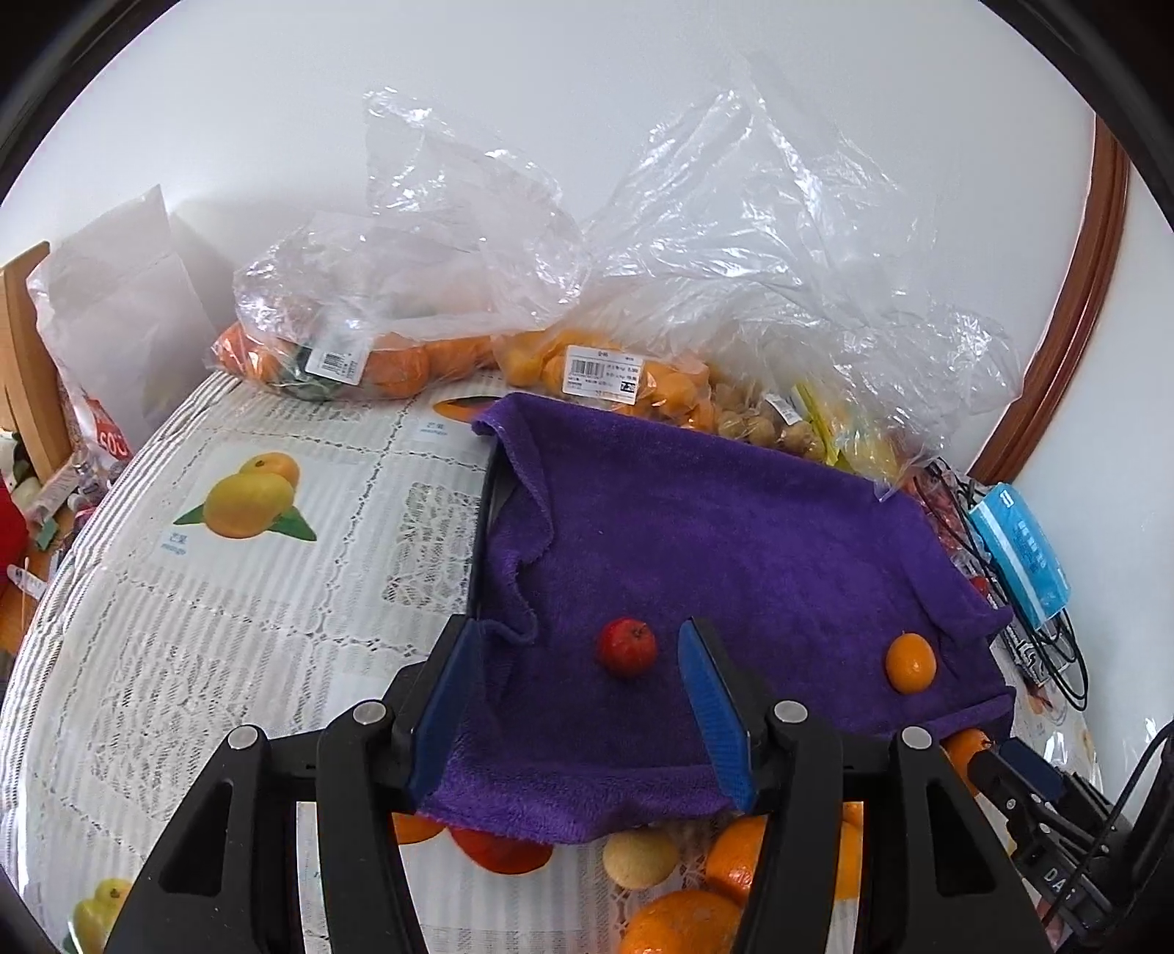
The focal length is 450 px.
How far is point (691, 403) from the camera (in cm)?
32.2
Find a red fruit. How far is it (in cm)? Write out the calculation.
Pixel: (627, 645)
Edge pixels: (596, 648), (657, 648)
Size in the image = 657 - 596 = 61 px
Physical size ≈ 2.4 cm
Depth = focal length × physical size / size in the image = 450 × 2.4 / 61 = 17.7 cm
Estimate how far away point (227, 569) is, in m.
0.16
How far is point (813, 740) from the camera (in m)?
0.06
